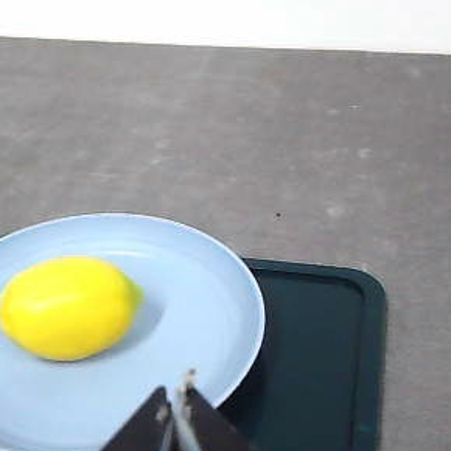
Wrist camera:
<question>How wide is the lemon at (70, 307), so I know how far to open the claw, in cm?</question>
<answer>6.5 centimeters.</answer>
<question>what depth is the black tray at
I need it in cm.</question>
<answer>36.9 centimeters.</answer>
